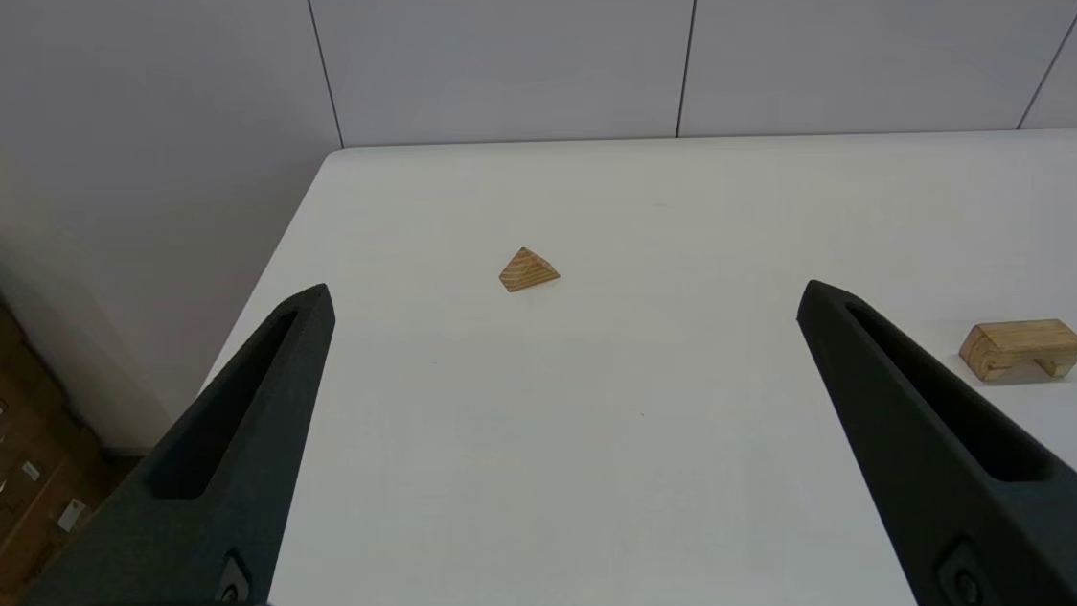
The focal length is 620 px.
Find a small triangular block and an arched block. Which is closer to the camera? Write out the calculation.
Small triangular block: at (528, 269), depth ≈ 53.0 cm
Arched block: at (1023, 346), depth ≈ 40.7 cm
Depths: 40.7 < 53.0
Answer: arched block
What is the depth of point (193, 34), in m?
0.652
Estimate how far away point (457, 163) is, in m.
0.686
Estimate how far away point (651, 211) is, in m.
0.607
